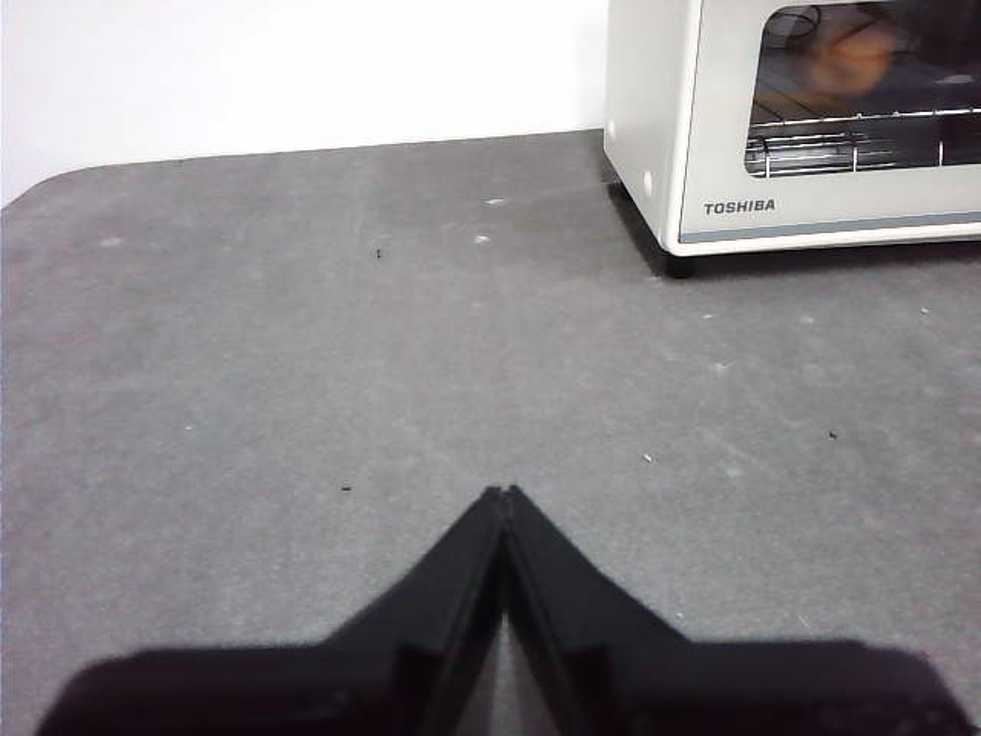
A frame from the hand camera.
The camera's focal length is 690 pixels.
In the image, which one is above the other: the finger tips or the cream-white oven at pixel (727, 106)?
the cream-white oven at pixel (727, 106)

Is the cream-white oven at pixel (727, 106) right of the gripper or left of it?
right

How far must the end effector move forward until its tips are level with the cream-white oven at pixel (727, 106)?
approx. 28.9 centimetres

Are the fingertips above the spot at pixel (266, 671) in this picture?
yes

